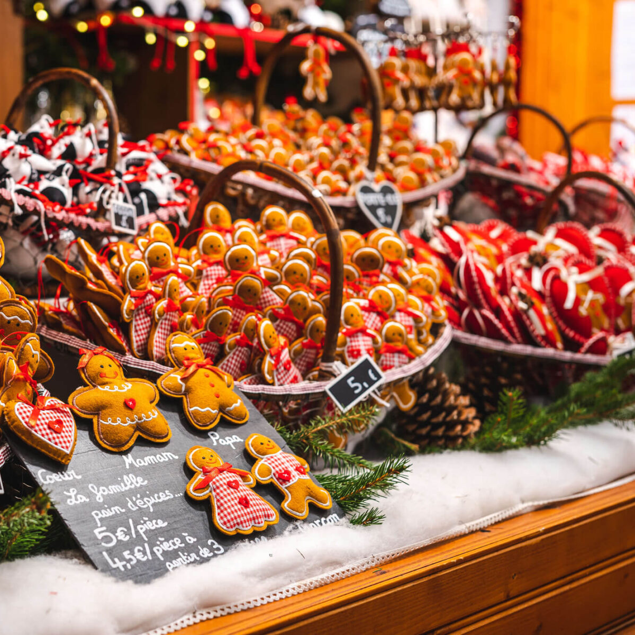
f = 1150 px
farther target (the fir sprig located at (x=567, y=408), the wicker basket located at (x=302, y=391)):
the fir sprig
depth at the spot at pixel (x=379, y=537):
117.8 cm
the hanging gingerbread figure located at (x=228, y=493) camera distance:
114.2 cm
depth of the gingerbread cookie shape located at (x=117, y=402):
116.0 cm
